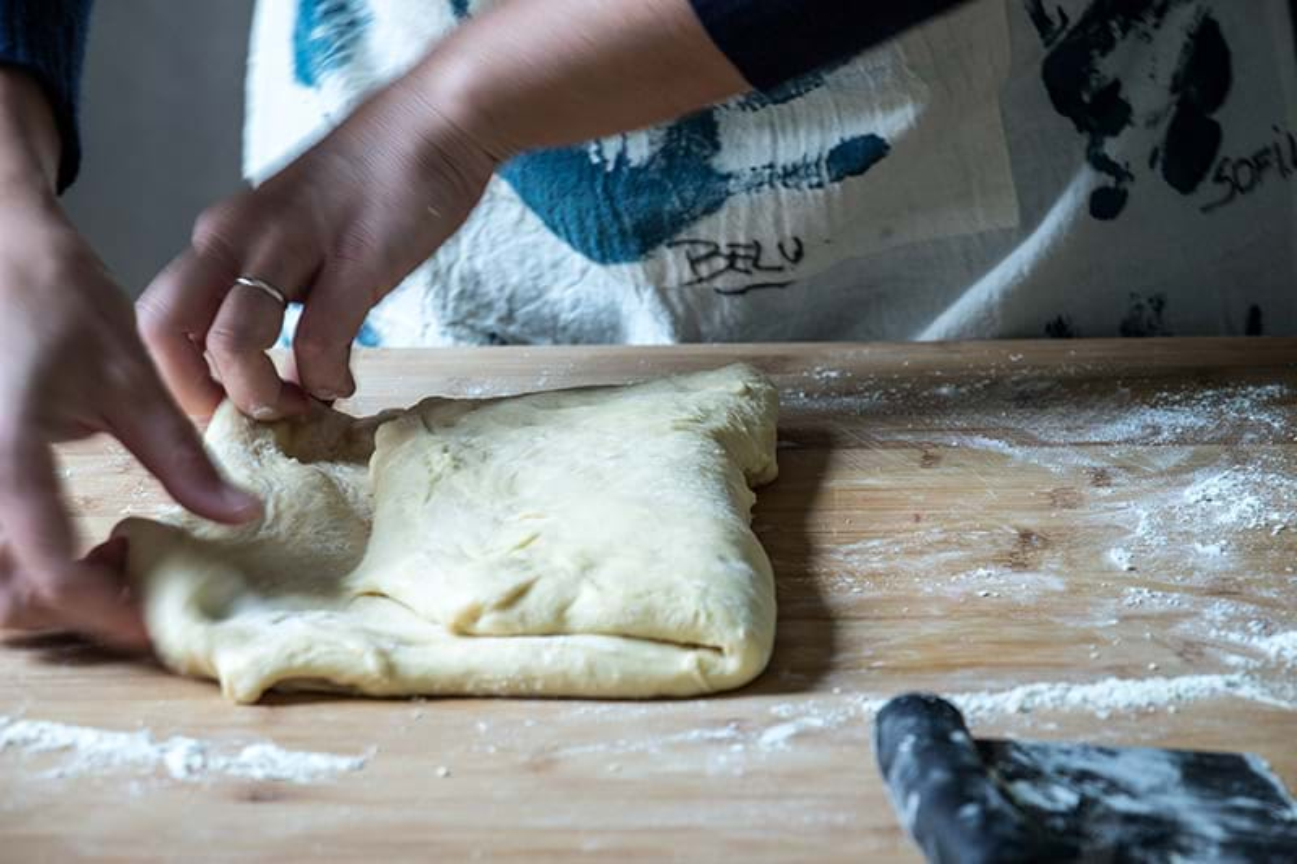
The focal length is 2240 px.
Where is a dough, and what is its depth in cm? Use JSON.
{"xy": [479, 547], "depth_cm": 98.1}
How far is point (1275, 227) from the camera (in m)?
1.305
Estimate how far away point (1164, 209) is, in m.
1.295
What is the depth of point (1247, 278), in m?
1.325
